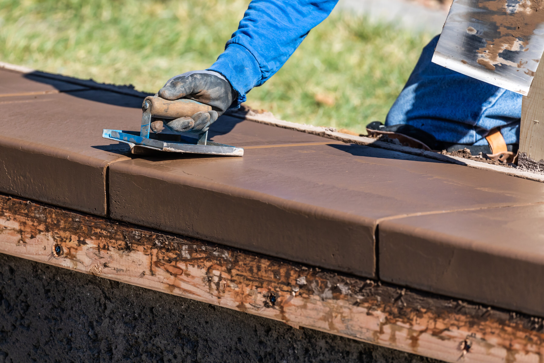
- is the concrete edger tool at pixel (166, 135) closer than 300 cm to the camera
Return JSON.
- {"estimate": true}
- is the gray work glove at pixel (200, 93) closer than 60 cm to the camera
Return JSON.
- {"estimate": false}
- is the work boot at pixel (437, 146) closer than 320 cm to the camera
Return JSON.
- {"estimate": true}
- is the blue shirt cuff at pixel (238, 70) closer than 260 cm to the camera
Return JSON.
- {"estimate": true}
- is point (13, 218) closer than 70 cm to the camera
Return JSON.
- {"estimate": false}
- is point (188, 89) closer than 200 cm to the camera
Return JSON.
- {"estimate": true}
